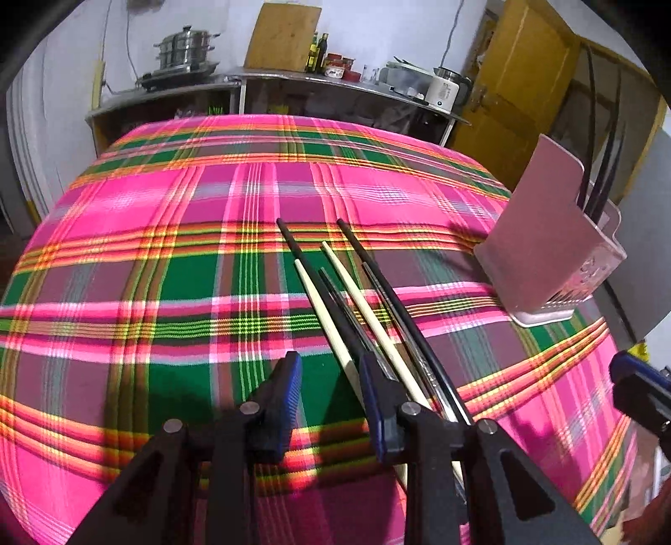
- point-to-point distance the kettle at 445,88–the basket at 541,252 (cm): 121.9
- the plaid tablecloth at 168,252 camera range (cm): 15.0
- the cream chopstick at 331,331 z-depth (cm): 14.0
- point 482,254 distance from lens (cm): 22.1
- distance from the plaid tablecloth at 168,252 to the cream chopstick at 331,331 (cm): 12.4
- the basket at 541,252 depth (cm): 15.2
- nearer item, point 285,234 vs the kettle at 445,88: point 285,234
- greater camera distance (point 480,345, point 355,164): point 355,164
